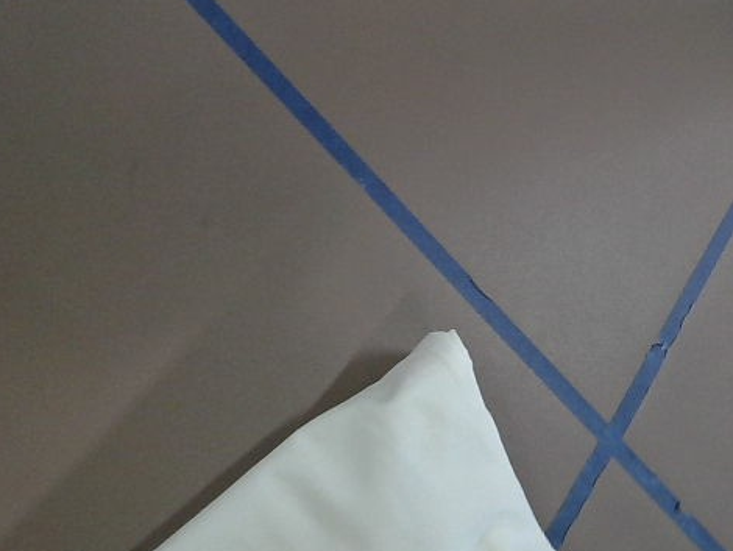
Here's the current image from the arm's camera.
How far away from the viewer does point (x=279, y=400) sit?
0.28 m
What distance separates point (x=697, y=178) from the camera?
0.40 m
Please give distance of point (x=690, y=284) from point (x=501, y=492).
0.17 m
Can you tell me whether point (x=53, y=166) or point (x=690, y=284) is closer to the camera?
Point (x=53, y=166)
Say how much deeper point (x=633, y=147) sits than point (x=58, y=381).
0.13 m
depth of point (x=501, y=492)
0.30 m
how far between point (x=53, y=166) and point (x=58, y=381)
0.08 m
